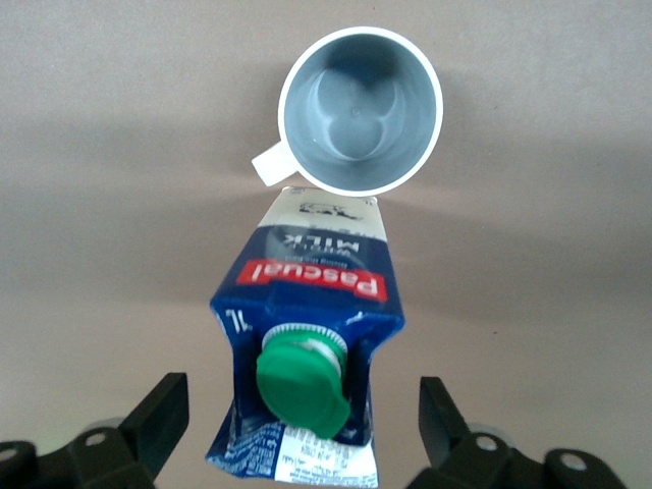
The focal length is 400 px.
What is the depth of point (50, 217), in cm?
33.0
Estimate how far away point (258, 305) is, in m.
0.138
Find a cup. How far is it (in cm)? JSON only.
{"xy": [359, 110], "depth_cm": 28.3}
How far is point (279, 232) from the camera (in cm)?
19.2
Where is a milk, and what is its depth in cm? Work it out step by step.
Pixel: (312, 306)
Endpoints: (222, 329), (384, 341)
Size in the image = sqrt((384 - 222)^2 + (341 - 329)^2) = 162 px
True size ≈ 5.8 cm
Depth = focal length * true size / size in the image = 400 * 5.8 / 162 = 14.3 cm
